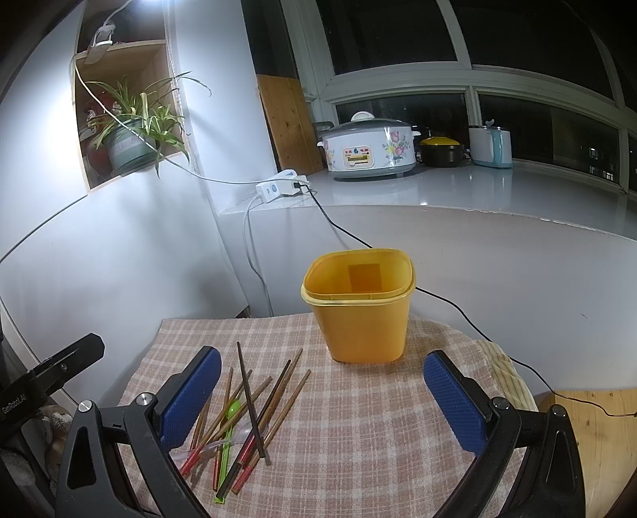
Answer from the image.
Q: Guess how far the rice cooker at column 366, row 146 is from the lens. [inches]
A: around 21.1 inches
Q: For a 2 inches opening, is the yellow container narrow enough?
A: no
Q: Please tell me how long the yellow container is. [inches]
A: around 6.7 inches
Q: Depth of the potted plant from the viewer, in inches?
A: around 11.9 inches
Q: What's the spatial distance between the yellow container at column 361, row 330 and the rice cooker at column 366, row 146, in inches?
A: around 18.0 inches
